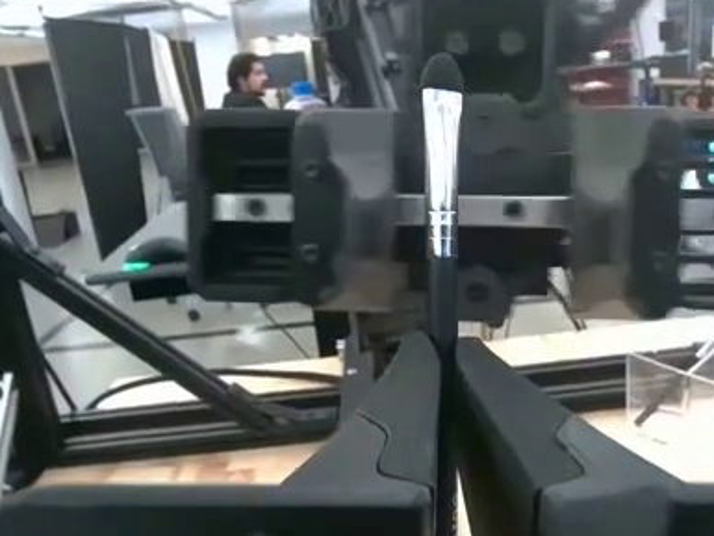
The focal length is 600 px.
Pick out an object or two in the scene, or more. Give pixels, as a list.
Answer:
- brush (438, 178)

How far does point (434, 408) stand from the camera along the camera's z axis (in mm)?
78

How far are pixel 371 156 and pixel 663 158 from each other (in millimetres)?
80

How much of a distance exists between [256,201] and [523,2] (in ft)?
0.352

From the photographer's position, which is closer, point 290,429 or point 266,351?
point 290,429

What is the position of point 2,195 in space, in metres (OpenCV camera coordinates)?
(-0.313, -0.064, 0.544)

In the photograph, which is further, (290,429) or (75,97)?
(75,97)

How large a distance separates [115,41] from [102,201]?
3.157ft

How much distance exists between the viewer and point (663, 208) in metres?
0.159

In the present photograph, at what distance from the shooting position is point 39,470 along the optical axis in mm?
597

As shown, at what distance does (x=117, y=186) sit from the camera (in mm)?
3783

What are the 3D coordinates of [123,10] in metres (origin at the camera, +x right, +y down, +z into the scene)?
(-1.681, -1.861, 4.359)

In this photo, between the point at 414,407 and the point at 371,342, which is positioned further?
the point at 371,342

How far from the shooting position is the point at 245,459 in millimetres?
580

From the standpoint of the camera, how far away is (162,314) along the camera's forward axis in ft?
11.003

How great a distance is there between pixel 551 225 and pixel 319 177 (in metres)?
0.070

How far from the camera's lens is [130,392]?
707 mm

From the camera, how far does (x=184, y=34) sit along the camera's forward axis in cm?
441.9
